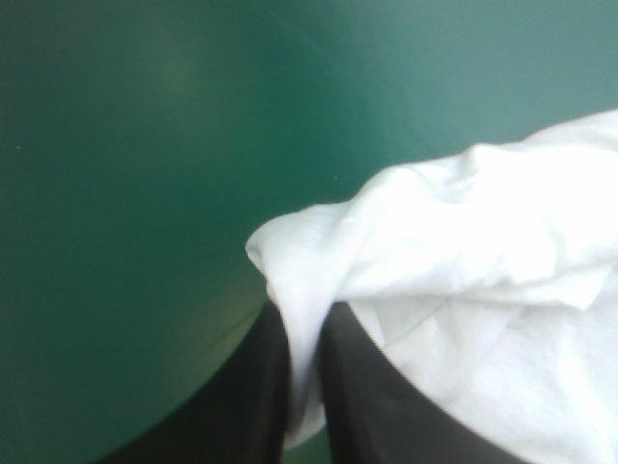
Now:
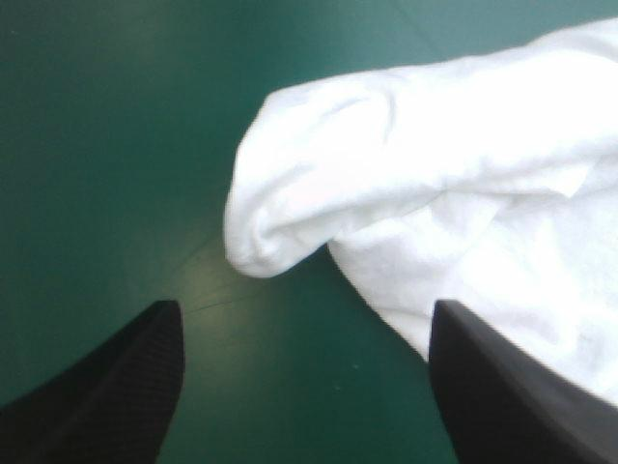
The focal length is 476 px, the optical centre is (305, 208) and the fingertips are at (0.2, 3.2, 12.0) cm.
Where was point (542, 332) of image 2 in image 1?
[573, 458]
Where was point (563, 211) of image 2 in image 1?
[586, 317]
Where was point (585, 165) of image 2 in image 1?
[601, 271]
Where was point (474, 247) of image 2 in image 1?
[485, 362]
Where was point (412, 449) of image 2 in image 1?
out of view
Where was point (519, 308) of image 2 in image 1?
[544, 433]
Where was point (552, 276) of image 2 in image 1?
[580, 395]
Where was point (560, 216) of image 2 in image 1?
[583, 323]
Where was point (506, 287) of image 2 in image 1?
[526, 409]
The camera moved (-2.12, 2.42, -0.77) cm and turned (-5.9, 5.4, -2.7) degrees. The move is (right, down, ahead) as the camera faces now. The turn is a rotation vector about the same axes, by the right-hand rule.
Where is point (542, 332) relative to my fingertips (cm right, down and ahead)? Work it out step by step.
Match in image 1: (573, 458)
Lens distortion: small
Corrected for the turn = (573, 458) rotated by (5.9, -5.4, 2.7) degrees = (496, 399)
Disparity in y = 399 - 332 = 67 px
Pixels from centre = 399 - 208 = 191 px
Depth = (focal length * move down - pixels from centre * move ahead) / disparity = (476 * 2.42 - 191 * (-0.77)) / 67 = (1151.92 - (-147.07)) / 67 = 1298.99 / 67 = 19.4 cm
Right of the camera ≈ 9.5 cm
Down from the camera ≈ 5.0 cm
Offset = (right, down, depth) - fingertips = (9.5, 5.0, 19.4) - (0.2, 3.2, 12.0) = (9.3, 1.8, 7.4) cm
If I closed now, would that point be between the fingertips? no
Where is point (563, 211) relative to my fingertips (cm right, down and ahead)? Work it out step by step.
Match in image 1: (586, 317)
Lens distortion: small
Corrected for the turn = (586, 317) rotated by (5.9, -5.4, 2.7) degrees = (520, 274)
Disparity in y = 274 - 211 = 63 px
Pixels from centre = 274 - 208 = 66 px
Depth = (focal length * move down - pixels from centre * move ahead) / disparity = (476 * 2.42 - 66 * (-0.77)) / 63 = (1151.92 - (-50.82)) / 63 = 1202.74 / 63 = 19.1 cm
Right of the camera = (x - centre x) * depth / focal length = (563 - 305) * 19.1 / 476 = 10.4 cm
Down from the camera = (y - centre y) * depth / focal length = (211 - 208) * 19.1 / 476 = 0.1 cm
Offset = (right, down, depth) - fingertips = (10.4, 0.1, 19.1) - (0.2, 3.2, 12.0) = (10.2, -3.1, 7.1) cm
If I closed now, would that point be between the fingertips? no
